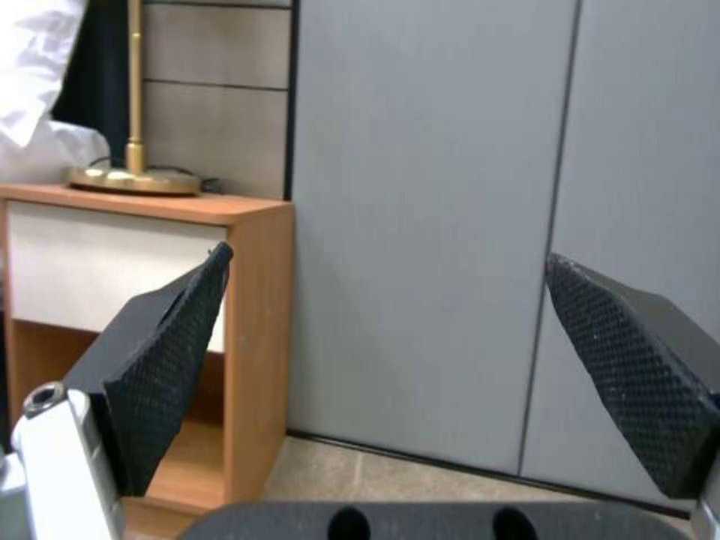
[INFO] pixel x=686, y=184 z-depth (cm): 76
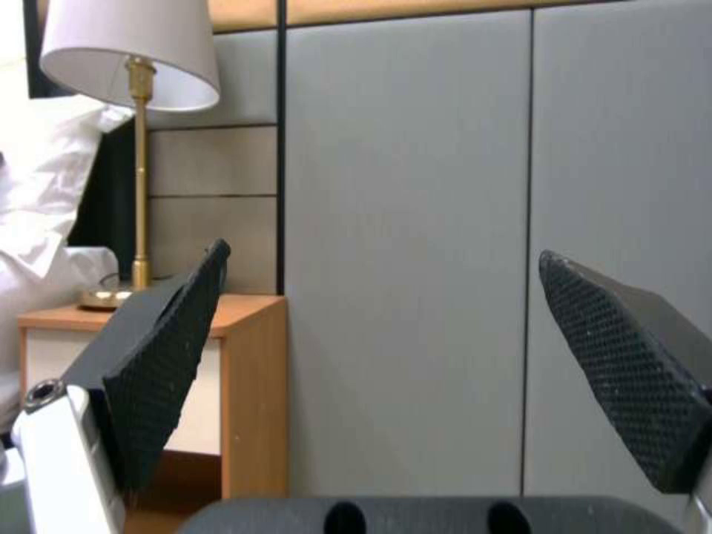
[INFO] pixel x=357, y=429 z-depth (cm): 91
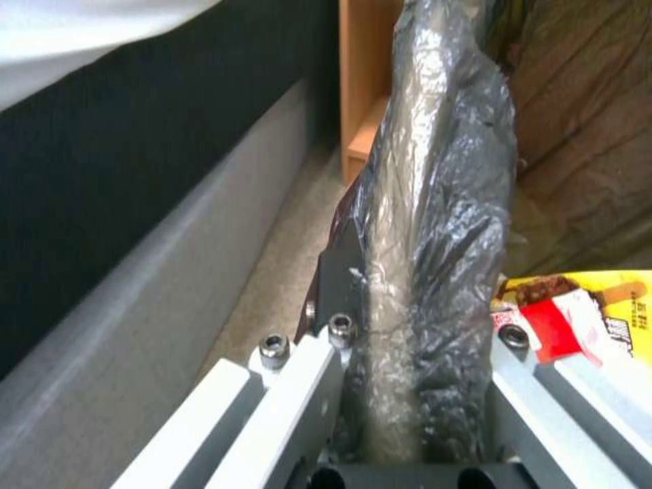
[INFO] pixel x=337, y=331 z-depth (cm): 10
